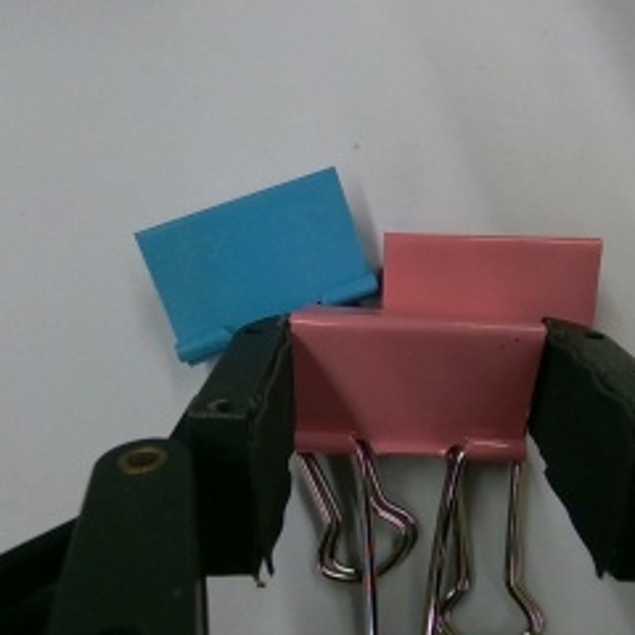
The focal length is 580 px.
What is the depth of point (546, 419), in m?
0.084
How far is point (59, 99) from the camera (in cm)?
14.6
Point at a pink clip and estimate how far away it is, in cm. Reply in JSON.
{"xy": [411, 384], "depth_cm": 8.4}
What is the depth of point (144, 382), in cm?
12.0
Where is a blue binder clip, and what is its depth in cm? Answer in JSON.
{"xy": [260, 257], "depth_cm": 11.0}
